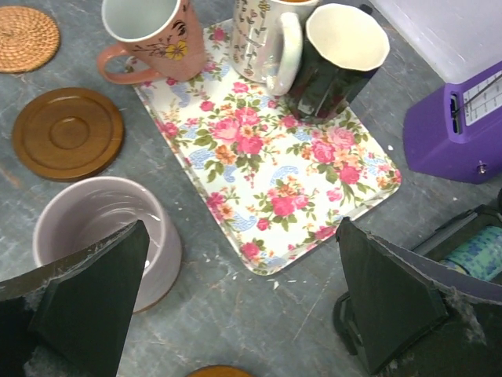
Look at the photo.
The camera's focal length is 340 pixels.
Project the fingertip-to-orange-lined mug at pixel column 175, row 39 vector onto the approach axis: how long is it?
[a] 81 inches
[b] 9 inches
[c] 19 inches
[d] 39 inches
b
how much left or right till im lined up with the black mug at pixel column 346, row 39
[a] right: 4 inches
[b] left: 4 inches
a
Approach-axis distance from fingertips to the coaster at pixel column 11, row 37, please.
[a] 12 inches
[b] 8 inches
a
